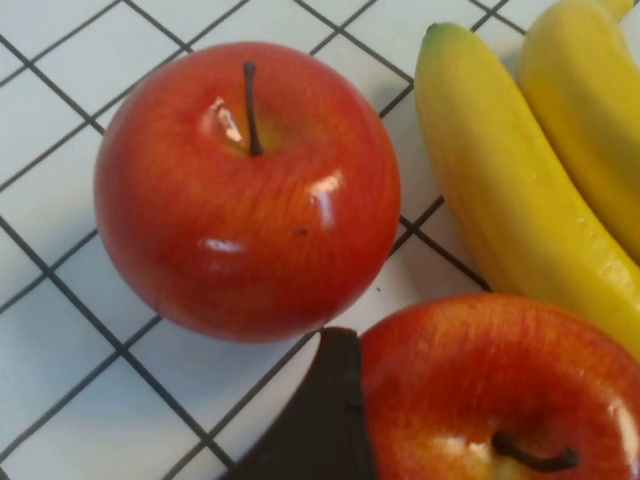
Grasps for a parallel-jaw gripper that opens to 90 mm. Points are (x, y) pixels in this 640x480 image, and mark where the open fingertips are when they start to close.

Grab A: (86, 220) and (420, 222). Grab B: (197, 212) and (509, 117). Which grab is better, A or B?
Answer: A

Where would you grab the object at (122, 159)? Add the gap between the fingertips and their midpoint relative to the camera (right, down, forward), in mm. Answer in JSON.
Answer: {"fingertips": [[85, 251], [411, 155]], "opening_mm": 90, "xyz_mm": [-17, -12, 161]}

